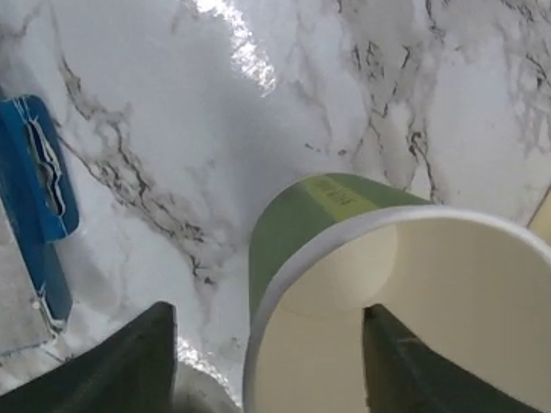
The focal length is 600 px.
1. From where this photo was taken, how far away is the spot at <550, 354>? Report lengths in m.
0.151 m
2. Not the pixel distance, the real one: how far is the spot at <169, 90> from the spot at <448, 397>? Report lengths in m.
0.169 m
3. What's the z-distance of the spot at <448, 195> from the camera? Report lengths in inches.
9.8 in
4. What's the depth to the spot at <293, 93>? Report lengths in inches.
9.1 in
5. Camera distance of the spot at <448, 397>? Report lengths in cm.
8.5 cm
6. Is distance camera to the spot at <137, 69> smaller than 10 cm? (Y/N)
N
